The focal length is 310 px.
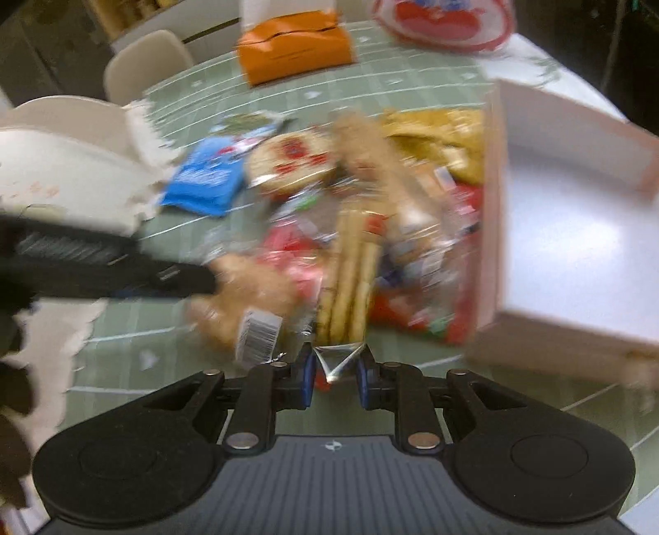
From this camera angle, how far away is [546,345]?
4.23 inches

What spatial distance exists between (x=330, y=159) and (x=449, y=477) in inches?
8.77

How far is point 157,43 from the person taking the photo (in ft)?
2.477

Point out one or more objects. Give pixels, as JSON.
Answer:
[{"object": "biscuit stick packet", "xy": [348, 283]}]

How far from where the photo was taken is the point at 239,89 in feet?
1.216

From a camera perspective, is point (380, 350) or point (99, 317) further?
point (99, 317)

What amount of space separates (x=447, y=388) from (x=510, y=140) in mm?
238

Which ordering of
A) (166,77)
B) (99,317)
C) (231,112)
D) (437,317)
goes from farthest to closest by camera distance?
(166,77) → (231,112) → (99,317) → (437,317)

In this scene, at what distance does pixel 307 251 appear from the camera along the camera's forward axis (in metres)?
0.197

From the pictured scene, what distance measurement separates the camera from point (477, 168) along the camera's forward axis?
0.202 m

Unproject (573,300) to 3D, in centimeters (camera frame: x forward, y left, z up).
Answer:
(15.4, -15.5, -1.4)

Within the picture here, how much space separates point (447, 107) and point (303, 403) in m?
0.307

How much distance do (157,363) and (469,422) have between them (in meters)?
0.206

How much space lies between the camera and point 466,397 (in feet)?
0.232

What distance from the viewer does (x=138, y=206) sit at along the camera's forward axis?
10.76 inches

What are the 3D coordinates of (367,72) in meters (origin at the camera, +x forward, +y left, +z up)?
(0.323, -0.043, 0.259)

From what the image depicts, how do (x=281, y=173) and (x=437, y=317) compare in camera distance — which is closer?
(x=437, y=317)

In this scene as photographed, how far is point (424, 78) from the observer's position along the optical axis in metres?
0.298
